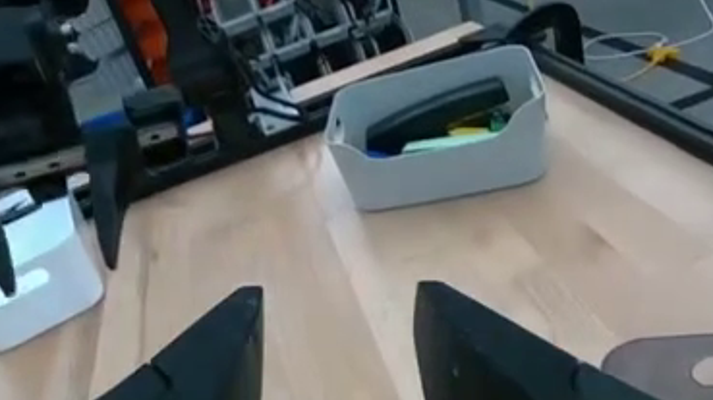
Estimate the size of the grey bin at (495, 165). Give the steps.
Real size ≈ 18.4 cm
Edge pixels: (330, 152), (544, 109)
Apparent size = √((544 − 330)² + (152 − 109)²) = 218 px
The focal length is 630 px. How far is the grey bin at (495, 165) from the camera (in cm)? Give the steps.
Depth = focal length × real size / apparent size = 630 × 18.4 / 218 = 53.2 cm
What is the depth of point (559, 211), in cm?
50.9
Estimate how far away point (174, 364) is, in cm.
7.4
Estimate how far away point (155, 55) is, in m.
2.821
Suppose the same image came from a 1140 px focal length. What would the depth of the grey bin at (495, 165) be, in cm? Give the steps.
Depth = focal length × real size / apparent size = 1140 × 18.4 / 218 = 96.2 cm
